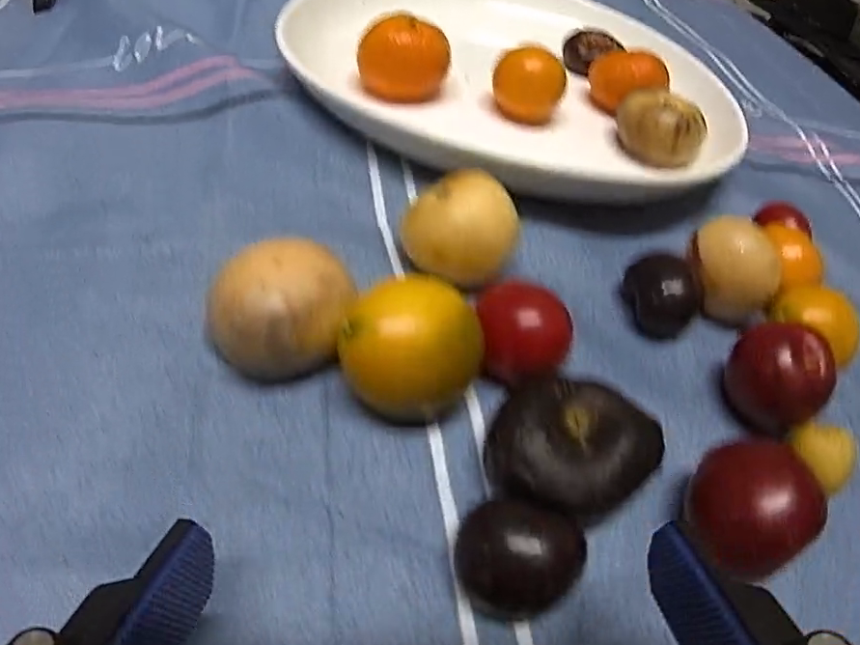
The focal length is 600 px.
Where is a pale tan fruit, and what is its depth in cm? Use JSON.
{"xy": [280, 306], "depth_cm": 15.4}
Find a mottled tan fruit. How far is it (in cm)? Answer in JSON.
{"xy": [661, 127], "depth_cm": 24.7}
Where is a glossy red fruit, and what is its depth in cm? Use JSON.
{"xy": [758, 509], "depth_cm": 12.9}
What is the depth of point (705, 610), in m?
0.084
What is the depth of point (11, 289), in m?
0.173
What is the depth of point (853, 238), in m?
0.280
